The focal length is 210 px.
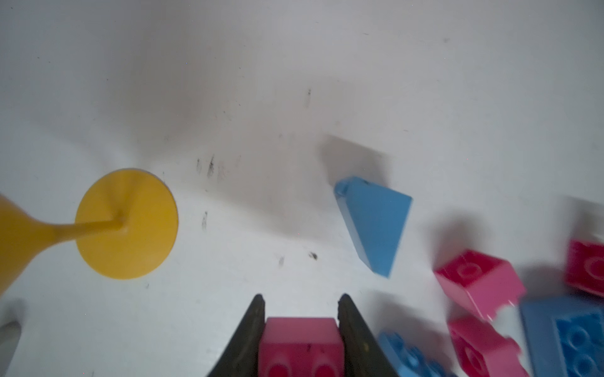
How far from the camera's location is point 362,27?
0.549 ft

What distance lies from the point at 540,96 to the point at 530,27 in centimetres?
5.3

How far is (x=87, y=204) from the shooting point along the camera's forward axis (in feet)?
0.508

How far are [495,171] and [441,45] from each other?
10.0 centimetres

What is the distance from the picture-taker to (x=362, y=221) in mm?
130

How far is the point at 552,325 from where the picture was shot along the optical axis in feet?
0.430

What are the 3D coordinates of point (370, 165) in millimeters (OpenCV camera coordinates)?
(52, -13, 160)

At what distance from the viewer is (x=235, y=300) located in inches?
6.06

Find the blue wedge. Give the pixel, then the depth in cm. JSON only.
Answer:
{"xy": [376, 222], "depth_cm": 13.0}

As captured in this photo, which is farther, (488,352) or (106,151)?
(106,151)

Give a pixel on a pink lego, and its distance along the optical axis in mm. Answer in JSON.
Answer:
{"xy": [300, 346], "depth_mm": 75}

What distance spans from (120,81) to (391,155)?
21.6 cm

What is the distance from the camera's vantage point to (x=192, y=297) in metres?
0.154

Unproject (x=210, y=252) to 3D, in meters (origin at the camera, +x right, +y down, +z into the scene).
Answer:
(-0.067, 0.047, 0.156)

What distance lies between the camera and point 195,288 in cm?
15.4

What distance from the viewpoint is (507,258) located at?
0.155 meters

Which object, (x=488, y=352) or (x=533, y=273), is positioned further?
(x=533, y=273)

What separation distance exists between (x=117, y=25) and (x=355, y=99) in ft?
0.643
